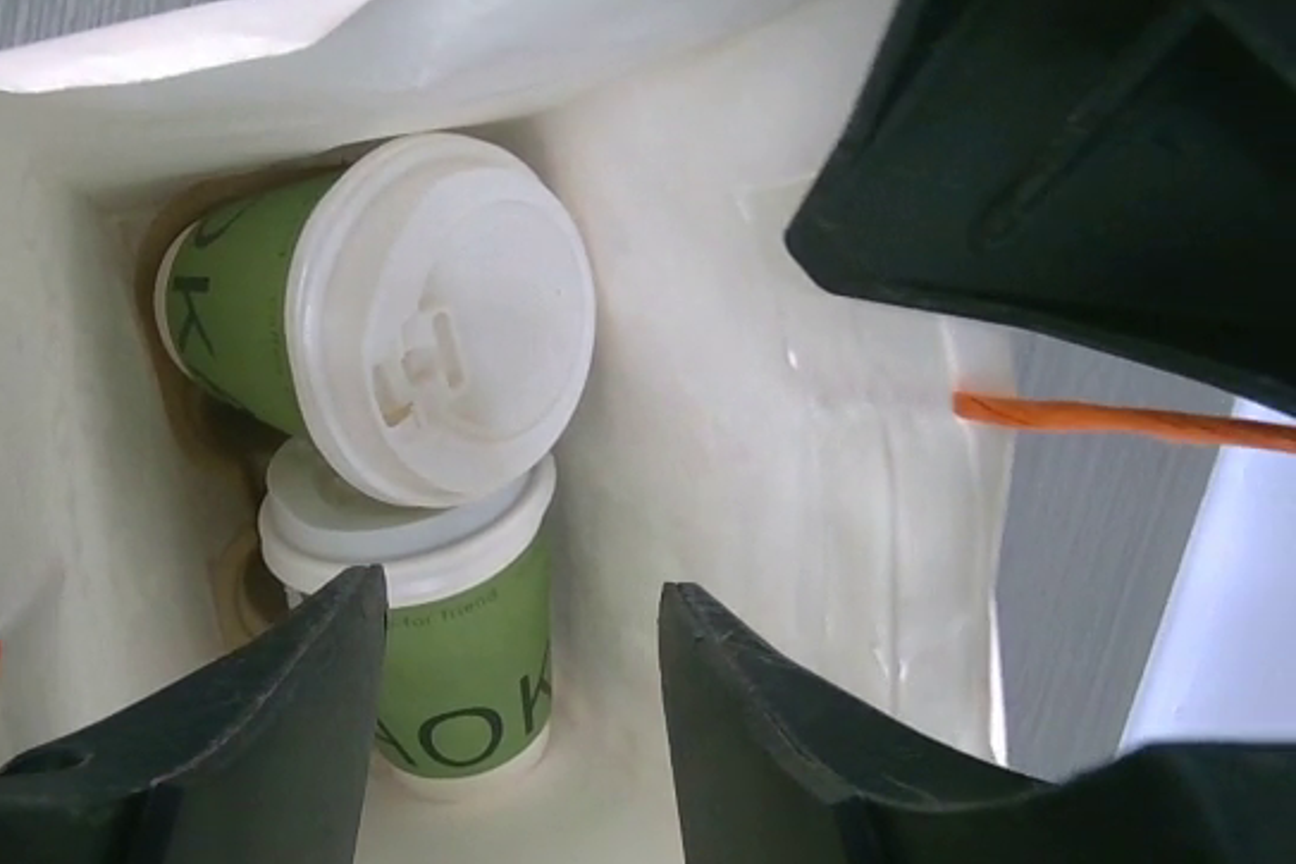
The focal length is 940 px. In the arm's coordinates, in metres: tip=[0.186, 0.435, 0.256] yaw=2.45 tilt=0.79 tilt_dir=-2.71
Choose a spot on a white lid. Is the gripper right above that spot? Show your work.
White lid: at (440, 313)
Where the gripper would land: (389, 504)
Error right in the image ≈ 0.011 m
Error up in the image ≈ 0.044 m
Image right, in the arm's axes = (cos(yaw), sin(yaw)) = (cos(2.45), sin(2.45)) = (-0.770, 0.638)
Image up, in the arm's axes = (-sin(yaw), cos(yaw)) = (-0.638, -0.770)
Move = error right * image right + error up * image up = 0.011 * (-0.770, 0.638) + 0.044 * (-0.638, -0.770) = (-0.037, -0.027) m
New position = tip + move = (0.186, 0.435) + (-0.037, -0.027) = (0.149, 0.408) m
Length of the move = sqrt((-0.037)^2 + (-0.027)^2) = 0.046 m
Lined up (within 0.02 m)? 0.046 >= 0.02, so no
